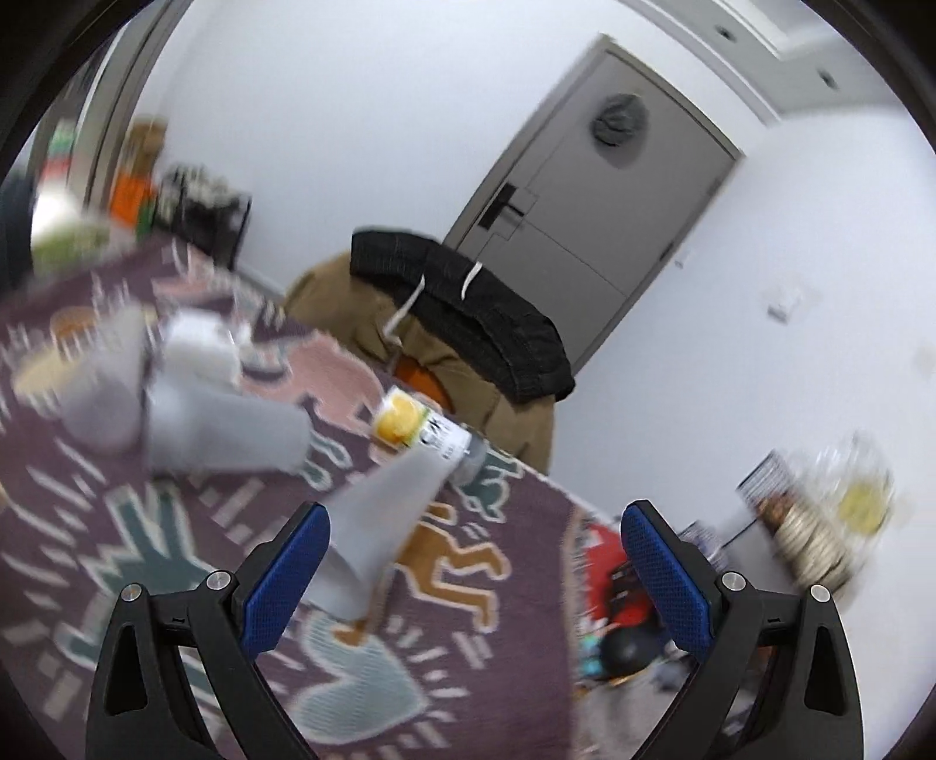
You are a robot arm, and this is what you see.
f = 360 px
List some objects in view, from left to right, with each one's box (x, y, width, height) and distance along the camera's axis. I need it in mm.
translucent plastic cup: [145, 373, 167, 100]; 221 mm
white plastic bottle: [373, 387, 117, 100]; 384 mm
gray door: [459, 52, 275, 318]; 1425 mm

